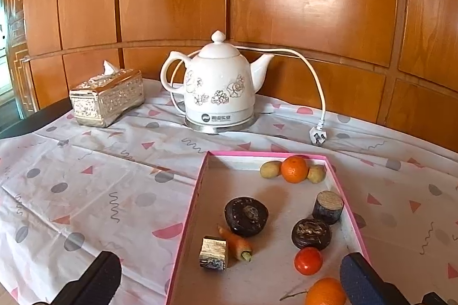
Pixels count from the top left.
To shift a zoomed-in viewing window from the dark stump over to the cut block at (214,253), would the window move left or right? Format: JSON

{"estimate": "left"}

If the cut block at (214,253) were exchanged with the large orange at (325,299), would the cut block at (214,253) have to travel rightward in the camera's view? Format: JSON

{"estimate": "yes"}

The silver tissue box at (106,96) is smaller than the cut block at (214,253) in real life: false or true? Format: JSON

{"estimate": "false"}

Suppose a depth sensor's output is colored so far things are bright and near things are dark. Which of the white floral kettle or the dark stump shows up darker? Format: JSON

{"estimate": "the dark stump"}

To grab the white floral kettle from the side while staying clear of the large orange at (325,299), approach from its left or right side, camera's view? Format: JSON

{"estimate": "left"}

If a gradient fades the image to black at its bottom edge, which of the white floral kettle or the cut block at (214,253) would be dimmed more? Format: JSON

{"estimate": "the cut block"}

